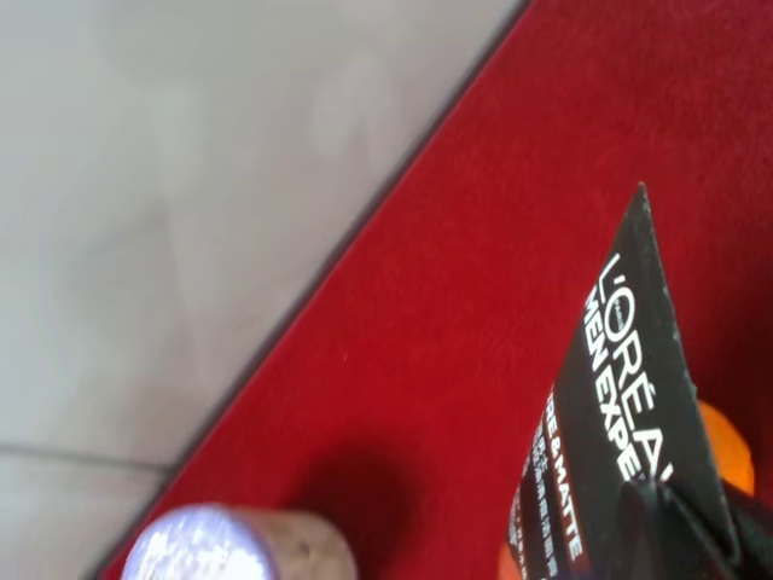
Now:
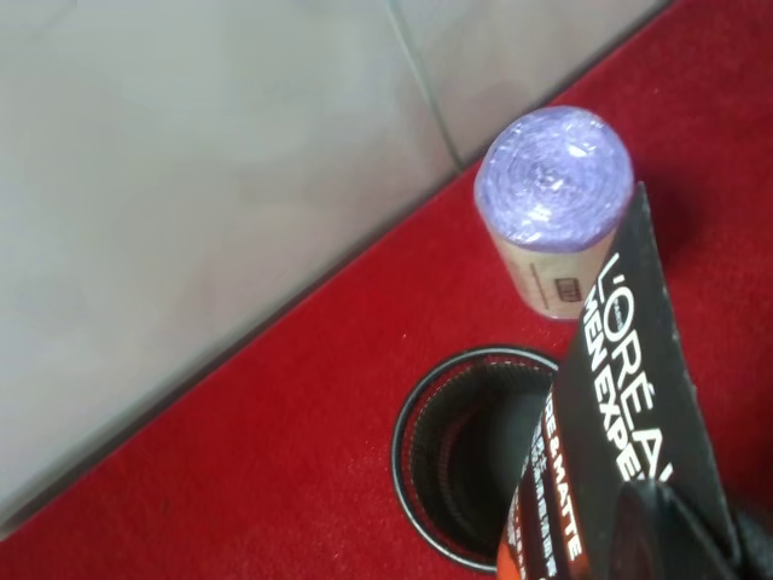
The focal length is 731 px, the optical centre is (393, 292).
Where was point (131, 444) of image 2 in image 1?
out of view
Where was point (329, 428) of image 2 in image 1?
out of view
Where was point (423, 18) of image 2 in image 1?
[23, 427]
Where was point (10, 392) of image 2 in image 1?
out of view
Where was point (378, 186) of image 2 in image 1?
[62, 553]
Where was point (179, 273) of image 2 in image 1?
out of view
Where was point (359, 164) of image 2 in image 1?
[20, 557]
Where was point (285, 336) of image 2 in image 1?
out of view
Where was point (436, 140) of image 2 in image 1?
[118, 483]
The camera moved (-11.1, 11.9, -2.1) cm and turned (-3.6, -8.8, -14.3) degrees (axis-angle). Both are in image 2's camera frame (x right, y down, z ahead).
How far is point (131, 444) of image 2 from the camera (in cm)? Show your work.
Match in image 1: out of view, so can't triangulate
Depth by eye ≈ 41.2 cm
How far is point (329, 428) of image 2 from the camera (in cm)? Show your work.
Match in image 1: out of view, so can't triangulate
Depth by eye ≈ 38.3 cm
